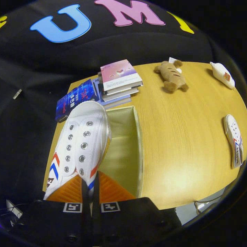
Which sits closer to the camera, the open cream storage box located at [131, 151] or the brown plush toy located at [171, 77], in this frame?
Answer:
The open cream storage box
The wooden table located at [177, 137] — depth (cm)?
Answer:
About 36.2 cm
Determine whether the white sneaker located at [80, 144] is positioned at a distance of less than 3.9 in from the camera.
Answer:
No
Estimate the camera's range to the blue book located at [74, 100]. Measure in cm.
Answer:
About 52.3 cm
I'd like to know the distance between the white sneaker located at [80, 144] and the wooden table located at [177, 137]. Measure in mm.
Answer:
About 339 mm
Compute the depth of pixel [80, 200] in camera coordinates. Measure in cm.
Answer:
About 7.0 cm
